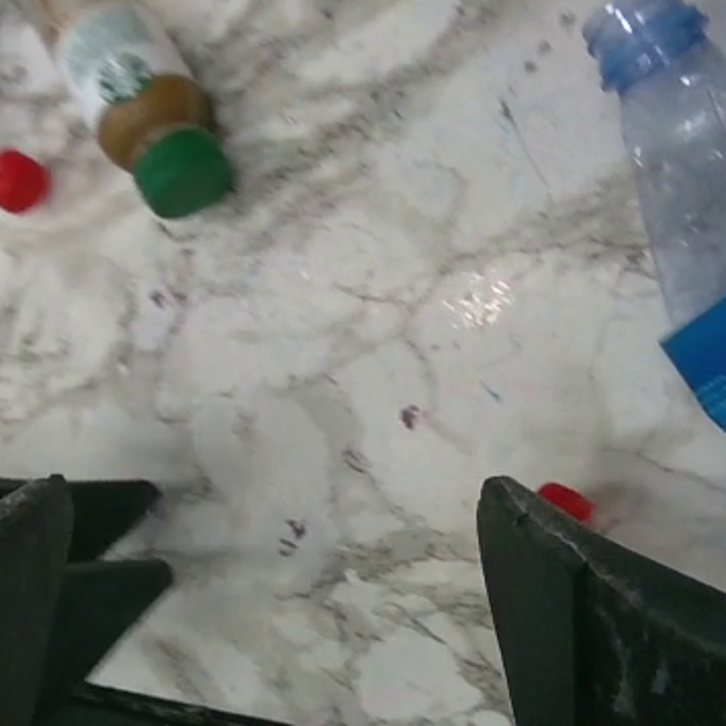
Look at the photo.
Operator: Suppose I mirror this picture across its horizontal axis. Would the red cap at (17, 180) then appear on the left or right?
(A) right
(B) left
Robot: B
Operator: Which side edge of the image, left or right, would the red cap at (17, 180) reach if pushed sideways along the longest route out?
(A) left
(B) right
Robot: B
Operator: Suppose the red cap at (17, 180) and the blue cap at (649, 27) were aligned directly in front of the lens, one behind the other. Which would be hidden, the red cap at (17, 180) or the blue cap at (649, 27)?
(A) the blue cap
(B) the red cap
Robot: B
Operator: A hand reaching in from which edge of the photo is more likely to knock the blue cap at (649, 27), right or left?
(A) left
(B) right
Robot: B
